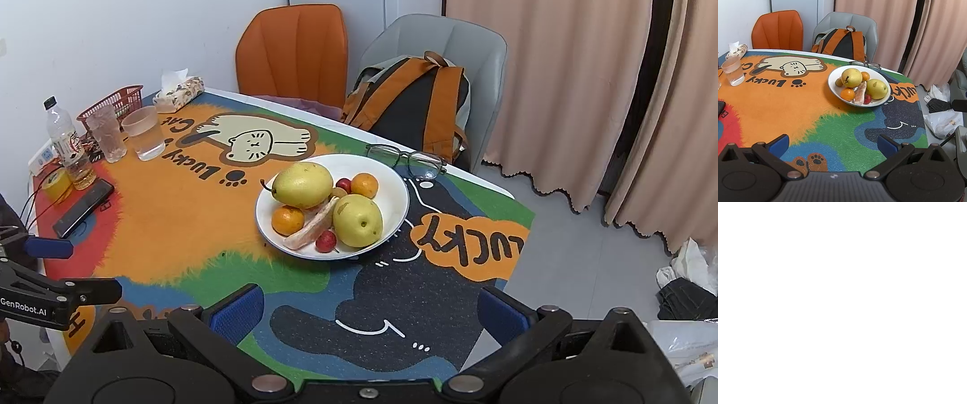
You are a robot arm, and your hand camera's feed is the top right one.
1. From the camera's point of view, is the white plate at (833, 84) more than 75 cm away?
no
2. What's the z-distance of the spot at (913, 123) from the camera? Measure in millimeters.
about 382 mm
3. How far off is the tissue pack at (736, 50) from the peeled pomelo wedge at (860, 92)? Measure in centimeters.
about 68.1 cm
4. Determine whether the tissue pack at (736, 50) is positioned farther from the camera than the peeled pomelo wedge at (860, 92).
yes
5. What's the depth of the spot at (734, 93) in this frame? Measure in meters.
about 0.382 m
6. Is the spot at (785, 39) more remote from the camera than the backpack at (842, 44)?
yes
